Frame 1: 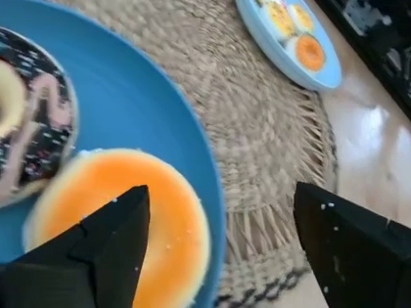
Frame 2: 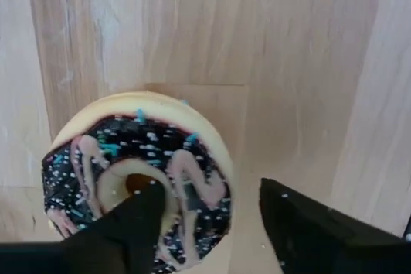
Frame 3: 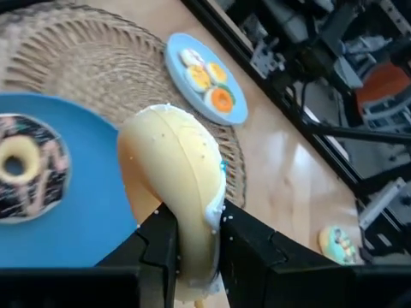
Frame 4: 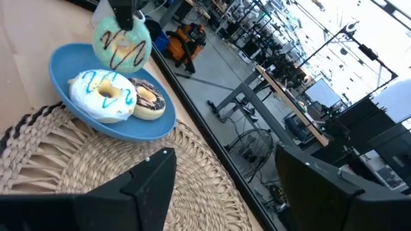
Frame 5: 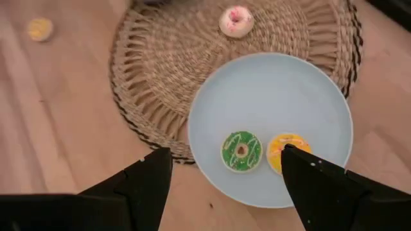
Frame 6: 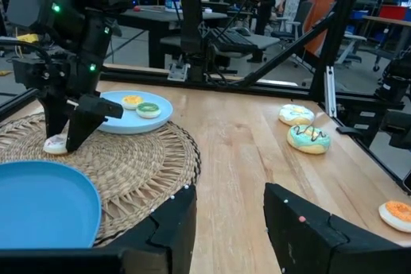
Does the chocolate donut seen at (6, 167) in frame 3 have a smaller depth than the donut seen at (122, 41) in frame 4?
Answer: Yes
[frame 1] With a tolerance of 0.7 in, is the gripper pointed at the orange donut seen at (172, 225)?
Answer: No
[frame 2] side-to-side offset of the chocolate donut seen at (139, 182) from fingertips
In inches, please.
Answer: Left by 1.2 in
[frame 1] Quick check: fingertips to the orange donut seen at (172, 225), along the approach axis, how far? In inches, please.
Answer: 1.0 in
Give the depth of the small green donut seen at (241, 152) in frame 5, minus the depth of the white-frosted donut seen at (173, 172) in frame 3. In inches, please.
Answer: 6.0 in
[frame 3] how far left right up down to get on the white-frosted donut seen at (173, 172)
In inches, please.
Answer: Left by 0.3 in and up by 0.8 in
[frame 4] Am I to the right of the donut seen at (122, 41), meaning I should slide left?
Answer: Yes
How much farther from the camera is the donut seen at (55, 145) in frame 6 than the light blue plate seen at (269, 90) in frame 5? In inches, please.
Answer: 4.7 in
